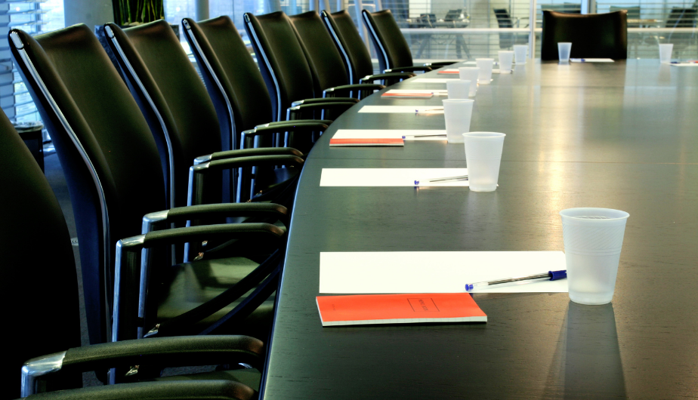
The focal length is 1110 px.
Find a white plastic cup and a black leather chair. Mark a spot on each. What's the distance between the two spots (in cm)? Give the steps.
White plastic cup: at (592, 252), depth ≈ 114.0 cm
Black leather chair: at (132, 195), depth ≈ 188.8 cm
Gap across the image ≈ 62.4 cm
Depth gap = 188.8 − 114.0 = 74.8 cm
Total distance = √(gap across the image² + depth gap²) = √(62.4² + 74.8²) = 97.4 cm
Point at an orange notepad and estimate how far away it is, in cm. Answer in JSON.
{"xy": [399, 309], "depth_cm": 114.3}
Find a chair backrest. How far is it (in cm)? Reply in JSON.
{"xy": [94, 151], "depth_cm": 167.2}
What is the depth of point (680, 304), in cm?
115.6
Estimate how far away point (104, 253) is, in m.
1.72
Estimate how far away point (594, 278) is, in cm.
115.4
